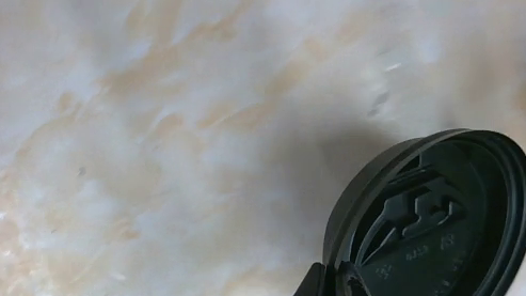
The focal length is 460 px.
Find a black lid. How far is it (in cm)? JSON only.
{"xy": [432, 216], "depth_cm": 17.3}
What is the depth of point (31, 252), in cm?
17.3
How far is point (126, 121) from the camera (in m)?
0.173
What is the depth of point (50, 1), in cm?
15.8
